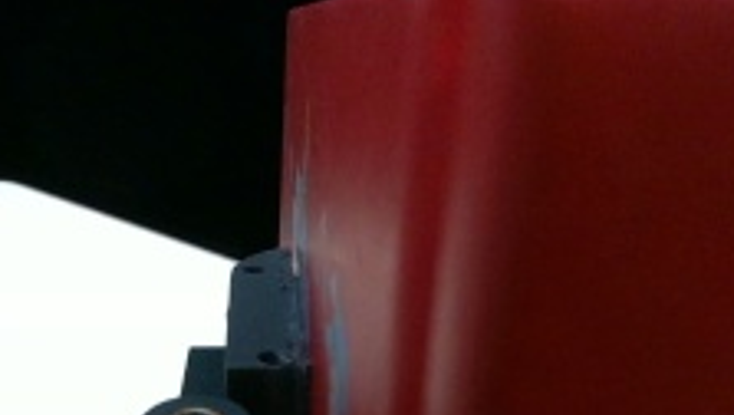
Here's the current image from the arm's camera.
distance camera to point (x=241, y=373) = 9 centimeters
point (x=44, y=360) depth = 43 centimeters
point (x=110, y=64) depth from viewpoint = 156 centimeters
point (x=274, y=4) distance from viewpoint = 145 centimeters
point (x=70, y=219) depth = 62 centimeters
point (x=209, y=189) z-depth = 159 centimeters
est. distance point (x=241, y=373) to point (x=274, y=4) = 143 centimeters
